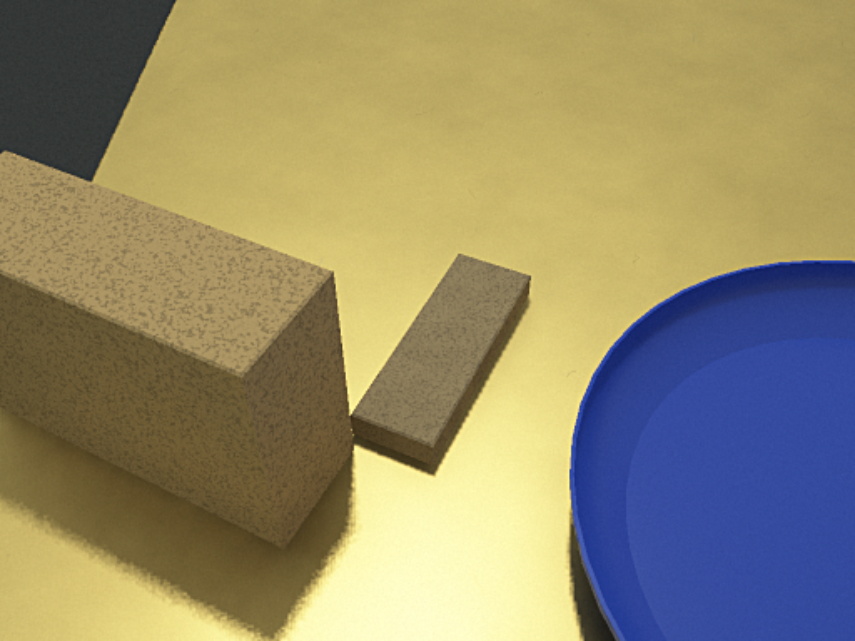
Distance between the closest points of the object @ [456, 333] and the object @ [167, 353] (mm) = 6
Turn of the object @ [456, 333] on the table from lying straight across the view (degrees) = 65
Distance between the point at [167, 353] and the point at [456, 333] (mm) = 128
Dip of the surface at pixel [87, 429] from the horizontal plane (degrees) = 90
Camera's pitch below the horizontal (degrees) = 46
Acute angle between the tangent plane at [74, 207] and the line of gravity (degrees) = 90
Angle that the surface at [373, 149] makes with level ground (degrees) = 0
